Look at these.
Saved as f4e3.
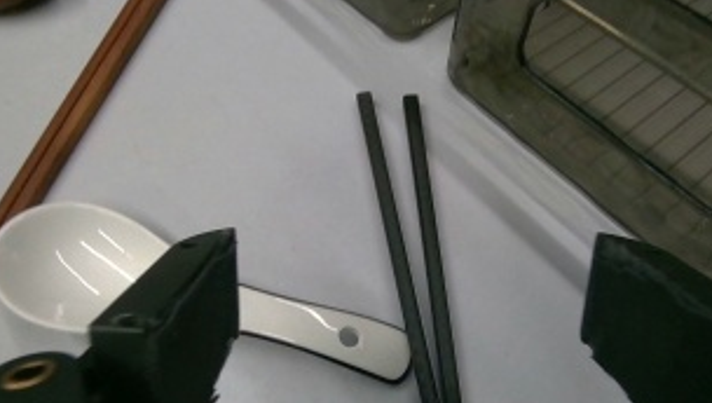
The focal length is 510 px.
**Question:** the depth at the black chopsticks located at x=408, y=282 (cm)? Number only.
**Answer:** 16.6

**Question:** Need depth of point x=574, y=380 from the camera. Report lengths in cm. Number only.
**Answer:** 15.1

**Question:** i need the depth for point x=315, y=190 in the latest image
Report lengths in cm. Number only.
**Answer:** 19.1

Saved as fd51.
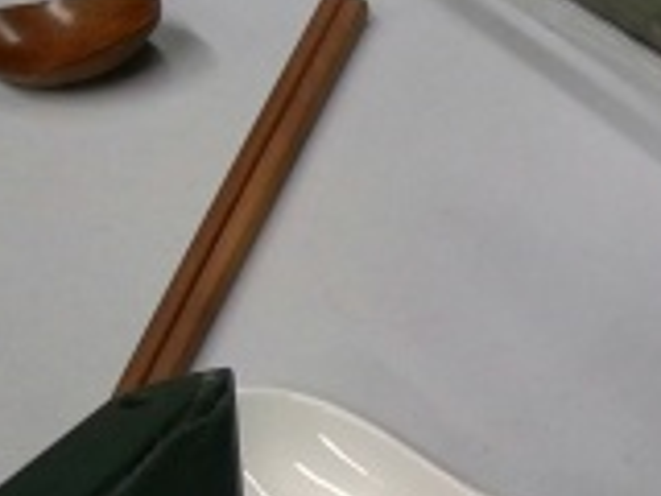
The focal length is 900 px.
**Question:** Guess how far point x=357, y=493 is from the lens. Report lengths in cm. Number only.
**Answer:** 17.0

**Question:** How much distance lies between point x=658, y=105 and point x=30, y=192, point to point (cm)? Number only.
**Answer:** 17.4

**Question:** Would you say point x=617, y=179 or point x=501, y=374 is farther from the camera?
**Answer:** point x=617, y=179

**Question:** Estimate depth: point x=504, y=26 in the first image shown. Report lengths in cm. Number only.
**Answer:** 17.1

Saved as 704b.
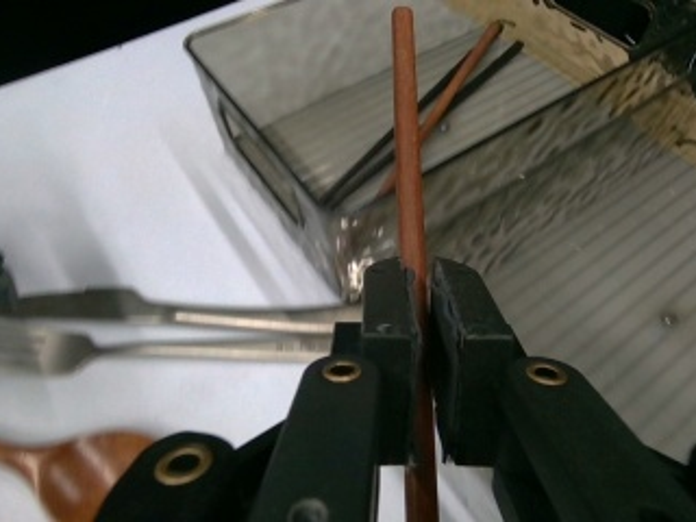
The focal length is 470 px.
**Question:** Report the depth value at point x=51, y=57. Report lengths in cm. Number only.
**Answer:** 39.0

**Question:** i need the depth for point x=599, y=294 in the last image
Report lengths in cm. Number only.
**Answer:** 24.3

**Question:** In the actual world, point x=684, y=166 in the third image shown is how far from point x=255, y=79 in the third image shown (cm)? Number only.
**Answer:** 27.6

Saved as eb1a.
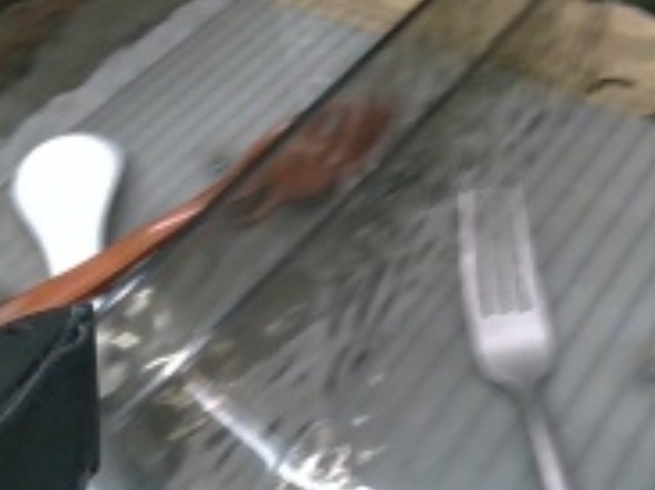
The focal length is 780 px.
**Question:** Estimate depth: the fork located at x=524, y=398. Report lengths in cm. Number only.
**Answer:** 23.1

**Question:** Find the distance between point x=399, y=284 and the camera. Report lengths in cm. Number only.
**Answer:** 24.4

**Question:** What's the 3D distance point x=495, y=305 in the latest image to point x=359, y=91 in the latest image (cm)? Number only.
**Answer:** 8.3

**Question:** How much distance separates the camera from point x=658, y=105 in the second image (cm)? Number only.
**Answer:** 23.8

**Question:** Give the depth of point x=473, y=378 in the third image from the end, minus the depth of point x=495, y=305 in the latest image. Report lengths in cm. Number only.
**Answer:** -6.0

